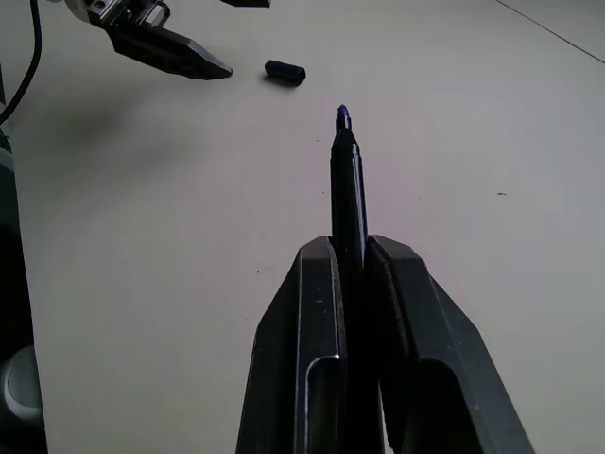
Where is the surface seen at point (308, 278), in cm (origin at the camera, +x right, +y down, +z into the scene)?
(0.2, 1.0, 7.1)

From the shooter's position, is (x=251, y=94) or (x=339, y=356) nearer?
(x=339, y=356)

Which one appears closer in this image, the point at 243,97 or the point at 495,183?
the point at 495,183

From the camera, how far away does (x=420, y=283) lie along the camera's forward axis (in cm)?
6.9

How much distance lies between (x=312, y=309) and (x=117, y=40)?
0.911ft

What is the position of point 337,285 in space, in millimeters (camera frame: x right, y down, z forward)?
(7, 11, 70)

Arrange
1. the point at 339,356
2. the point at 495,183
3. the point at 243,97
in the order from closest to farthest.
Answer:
the point at 339,356 < the point at 495,183 < the point at 243,97

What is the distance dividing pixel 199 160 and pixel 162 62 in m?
0.074

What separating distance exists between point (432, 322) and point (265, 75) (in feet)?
0.903

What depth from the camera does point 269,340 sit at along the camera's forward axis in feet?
0.207

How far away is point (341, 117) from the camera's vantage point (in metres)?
0.119

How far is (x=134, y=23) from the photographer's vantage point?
25.2 centimetres

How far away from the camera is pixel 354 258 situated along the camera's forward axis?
87mm

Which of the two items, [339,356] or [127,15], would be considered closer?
[339,356]

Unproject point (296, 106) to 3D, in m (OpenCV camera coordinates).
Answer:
(-0.001, -0.088, 0.273)

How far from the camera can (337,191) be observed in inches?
3.88

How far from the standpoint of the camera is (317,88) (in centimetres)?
27.7

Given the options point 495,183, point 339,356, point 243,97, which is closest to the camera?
point 339,356

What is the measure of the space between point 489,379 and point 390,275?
0.92 inches

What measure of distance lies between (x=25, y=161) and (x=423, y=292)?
0.339m

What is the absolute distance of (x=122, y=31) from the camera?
0.255 m

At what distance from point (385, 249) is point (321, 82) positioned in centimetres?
23.0

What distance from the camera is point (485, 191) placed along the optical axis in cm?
20.7
